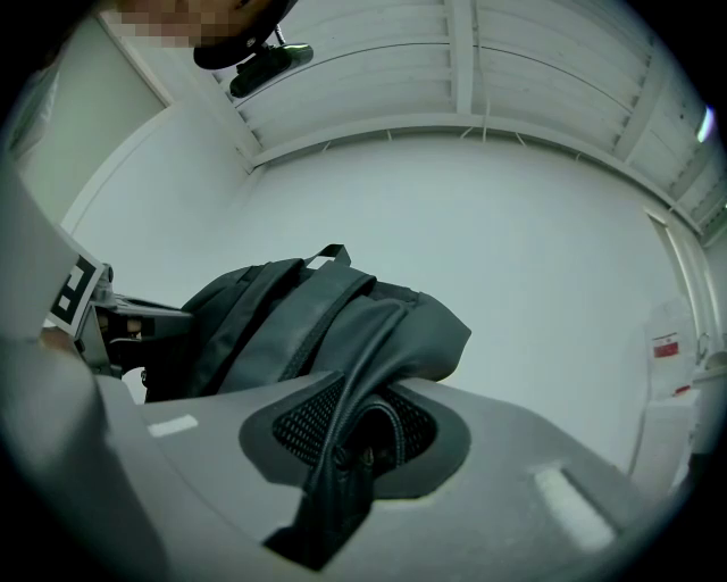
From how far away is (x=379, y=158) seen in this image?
1.001m

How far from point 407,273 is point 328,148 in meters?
1.392

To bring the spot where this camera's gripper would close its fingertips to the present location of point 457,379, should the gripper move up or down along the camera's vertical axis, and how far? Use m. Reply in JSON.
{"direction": "down", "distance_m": 0.236}

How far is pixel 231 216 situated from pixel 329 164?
910mm

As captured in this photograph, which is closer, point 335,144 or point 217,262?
point 217,262

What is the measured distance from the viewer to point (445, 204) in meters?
0.743

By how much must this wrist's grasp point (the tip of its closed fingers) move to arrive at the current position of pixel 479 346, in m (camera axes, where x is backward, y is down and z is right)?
(-0.389, 0.137, 0.400)

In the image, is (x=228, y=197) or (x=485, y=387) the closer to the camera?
(x=485, y=387)

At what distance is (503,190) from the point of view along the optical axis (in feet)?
2.265

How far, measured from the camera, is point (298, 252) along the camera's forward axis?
839mm

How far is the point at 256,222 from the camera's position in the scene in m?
1.060

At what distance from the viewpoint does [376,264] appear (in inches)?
27.88

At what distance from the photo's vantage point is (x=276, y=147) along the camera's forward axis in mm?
1148

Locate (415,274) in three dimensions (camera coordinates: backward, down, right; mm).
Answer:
(-650, -59, 204)

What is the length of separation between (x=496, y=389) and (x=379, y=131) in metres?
1.718

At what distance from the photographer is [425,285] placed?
62.4 centimetres

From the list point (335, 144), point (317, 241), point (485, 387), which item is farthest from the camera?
point (335, 144)

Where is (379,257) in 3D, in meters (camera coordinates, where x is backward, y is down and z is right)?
(-0.716, -0.137, 0.073)

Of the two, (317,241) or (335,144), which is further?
(335,144)

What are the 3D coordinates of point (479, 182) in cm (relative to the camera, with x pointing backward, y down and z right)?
(-74.3, -59.0, 64.3)

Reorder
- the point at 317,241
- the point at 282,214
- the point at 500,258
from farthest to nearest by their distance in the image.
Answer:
the point at 282,214 → the point at 317,241 → the point at 500,258

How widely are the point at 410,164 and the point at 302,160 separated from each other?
0.965m

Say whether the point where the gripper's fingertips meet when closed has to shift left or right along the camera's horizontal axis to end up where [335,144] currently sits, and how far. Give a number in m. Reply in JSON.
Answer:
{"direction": "left", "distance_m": 0.228}

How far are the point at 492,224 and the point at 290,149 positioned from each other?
161.2cm

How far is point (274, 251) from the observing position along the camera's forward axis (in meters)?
0.889

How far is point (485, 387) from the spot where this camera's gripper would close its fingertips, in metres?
0.586

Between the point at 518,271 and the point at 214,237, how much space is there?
1.937 meters
